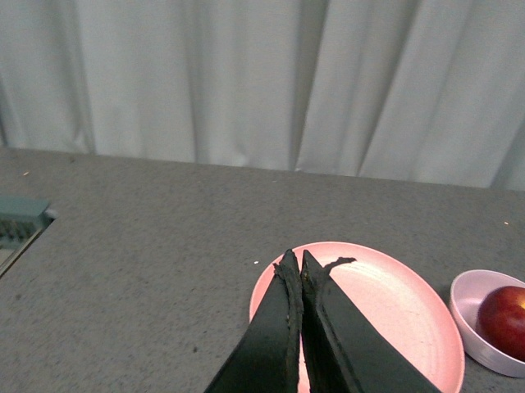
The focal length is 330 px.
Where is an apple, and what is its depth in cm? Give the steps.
Position in the image: (500, 325)
Edge pixels: (500, 287), (500, 350)
Span in the image = 350 - 287 = 63 px
True span ~ 6.4 cm
Distance from the camera = focal length * true span / span in the image = 330 * 6.4 / 63 = 33.5 cm
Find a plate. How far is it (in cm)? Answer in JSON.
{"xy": [398, 302], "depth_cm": 40.2}
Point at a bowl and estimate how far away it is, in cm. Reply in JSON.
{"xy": [472, 286], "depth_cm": 40.7}
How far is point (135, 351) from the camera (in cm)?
33.9
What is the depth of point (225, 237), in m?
0.49
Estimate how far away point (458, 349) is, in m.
0.34
